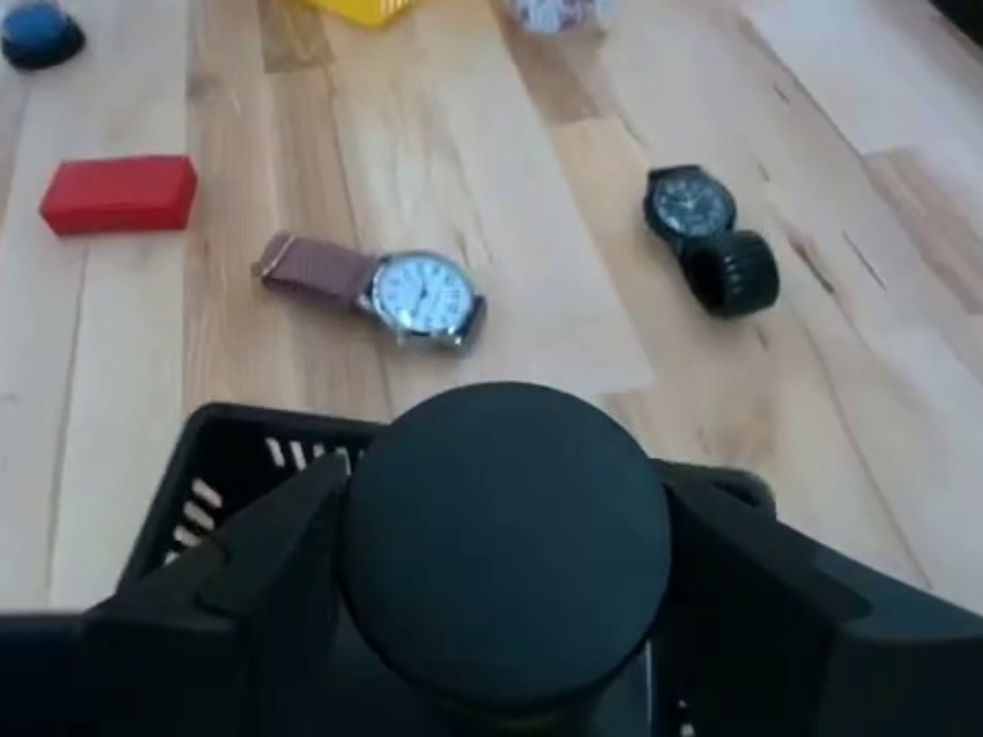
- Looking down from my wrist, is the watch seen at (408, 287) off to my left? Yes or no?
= yes
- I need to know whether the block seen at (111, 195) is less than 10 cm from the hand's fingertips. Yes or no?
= no
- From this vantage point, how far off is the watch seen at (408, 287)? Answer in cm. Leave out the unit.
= 25.3
